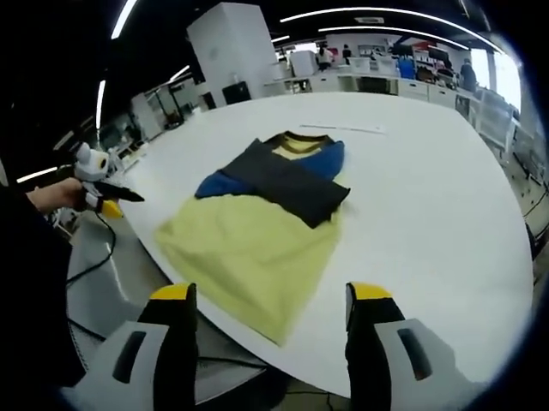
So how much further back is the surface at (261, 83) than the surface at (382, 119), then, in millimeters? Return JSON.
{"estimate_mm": 2096}
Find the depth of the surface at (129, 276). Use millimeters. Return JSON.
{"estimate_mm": 283}
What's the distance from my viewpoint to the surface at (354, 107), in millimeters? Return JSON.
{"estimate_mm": 624}
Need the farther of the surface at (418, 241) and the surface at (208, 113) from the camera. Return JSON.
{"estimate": "surface at (208, 113)"}
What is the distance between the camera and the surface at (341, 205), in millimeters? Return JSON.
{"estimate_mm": 280}
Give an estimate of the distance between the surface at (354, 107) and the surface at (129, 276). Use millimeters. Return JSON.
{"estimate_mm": 932}
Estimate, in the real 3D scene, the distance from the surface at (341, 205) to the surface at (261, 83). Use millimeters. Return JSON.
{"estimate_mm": 3127}
